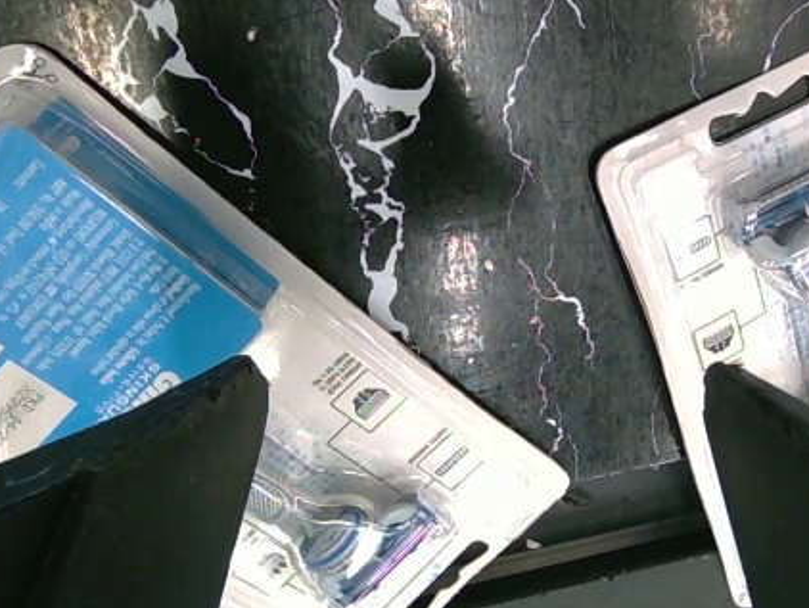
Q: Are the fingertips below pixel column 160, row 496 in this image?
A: no
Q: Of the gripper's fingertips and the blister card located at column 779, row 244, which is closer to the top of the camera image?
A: the blister card located at column 779, row 244
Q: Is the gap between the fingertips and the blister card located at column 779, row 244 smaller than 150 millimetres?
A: yes
